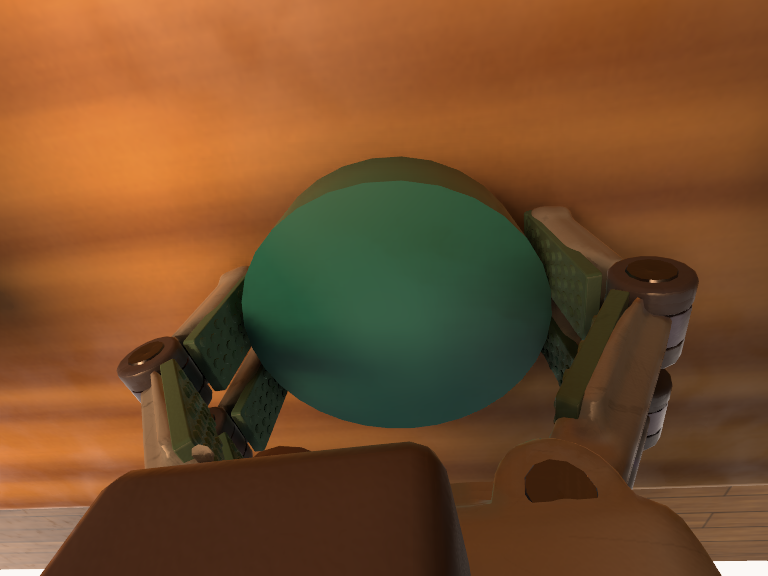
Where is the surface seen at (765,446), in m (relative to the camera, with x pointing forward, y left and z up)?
(0.184, -0.197, -0.082)

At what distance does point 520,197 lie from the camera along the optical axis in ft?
0.39

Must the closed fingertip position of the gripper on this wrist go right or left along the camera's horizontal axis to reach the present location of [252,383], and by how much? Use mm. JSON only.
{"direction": "left", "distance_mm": 50}

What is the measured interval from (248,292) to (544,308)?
0.303 ft

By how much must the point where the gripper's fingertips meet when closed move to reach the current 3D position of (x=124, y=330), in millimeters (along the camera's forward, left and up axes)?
(23, 121, -13)

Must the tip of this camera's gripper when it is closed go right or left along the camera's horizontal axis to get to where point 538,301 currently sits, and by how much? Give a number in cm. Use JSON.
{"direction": "right", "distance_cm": 4.3}

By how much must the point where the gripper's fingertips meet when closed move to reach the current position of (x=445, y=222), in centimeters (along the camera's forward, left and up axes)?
(-3.9, -1.2, 2.4)

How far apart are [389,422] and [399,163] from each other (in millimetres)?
98

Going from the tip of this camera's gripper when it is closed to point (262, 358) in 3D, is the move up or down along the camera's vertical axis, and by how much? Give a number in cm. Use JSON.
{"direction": "down", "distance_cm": 1.9}

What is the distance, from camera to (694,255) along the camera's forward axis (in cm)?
12.9

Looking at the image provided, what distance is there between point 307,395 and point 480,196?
9.5 cm

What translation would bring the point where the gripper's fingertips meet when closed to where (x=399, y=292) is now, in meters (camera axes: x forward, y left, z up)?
(-0.027, 0.000, 0.005)

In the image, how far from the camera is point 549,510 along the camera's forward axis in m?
0.04

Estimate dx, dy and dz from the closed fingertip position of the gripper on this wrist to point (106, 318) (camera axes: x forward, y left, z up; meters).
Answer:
(0.020, 0.126, -0.007)

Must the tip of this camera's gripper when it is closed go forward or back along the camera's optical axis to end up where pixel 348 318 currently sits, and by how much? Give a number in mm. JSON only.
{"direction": "back", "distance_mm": 21}

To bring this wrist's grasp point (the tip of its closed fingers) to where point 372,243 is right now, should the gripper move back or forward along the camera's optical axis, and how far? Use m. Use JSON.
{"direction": "back", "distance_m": 0.035}

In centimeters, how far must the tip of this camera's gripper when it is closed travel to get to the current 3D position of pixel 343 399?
4.1

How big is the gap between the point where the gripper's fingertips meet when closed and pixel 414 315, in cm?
2.3

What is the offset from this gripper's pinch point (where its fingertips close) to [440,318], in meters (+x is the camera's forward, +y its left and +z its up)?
(-0.022, -0.013, -0.003)

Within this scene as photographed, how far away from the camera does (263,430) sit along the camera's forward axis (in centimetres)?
12.4
